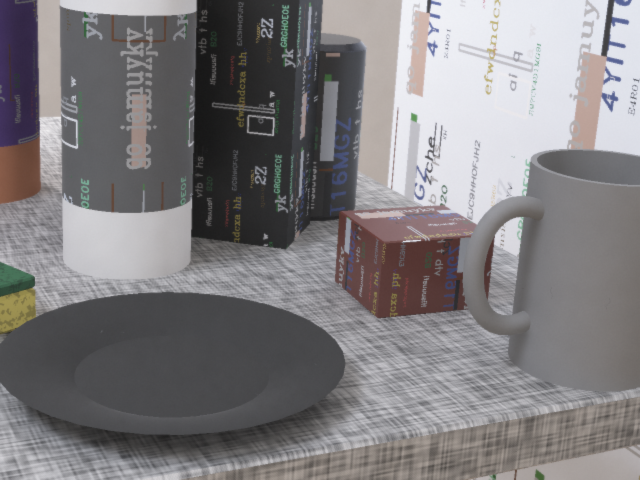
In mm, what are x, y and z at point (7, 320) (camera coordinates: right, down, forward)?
(-155, 40, 555)

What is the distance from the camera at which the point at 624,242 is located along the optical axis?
1.673ft

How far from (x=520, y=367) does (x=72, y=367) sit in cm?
21.7

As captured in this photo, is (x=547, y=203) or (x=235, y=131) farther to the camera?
(x=235, y=131)

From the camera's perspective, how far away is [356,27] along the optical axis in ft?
9.738

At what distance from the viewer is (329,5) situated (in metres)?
2.956

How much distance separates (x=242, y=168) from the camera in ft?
2.299

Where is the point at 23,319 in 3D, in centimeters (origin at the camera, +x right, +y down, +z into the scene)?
(-14.9, 4.0, 56.2)

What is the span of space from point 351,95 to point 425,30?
1.369 ft

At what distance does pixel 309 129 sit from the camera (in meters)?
0.728

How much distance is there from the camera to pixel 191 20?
2.043 feet

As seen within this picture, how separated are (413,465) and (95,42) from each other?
0.934 feet

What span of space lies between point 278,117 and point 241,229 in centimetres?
7.8

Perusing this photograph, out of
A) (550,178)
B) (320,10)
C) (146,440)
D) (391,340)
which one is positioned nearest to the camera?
(146,440)

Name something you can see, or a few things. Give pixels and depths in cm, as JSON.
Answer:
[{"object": "plate", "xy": [170, 363], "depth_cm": 52.5}, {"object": "mug", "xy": [569, 270], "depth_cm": 52.0}]

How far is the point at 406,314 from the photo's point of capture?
2.005ft

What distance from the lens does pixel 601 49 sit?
0.902 m
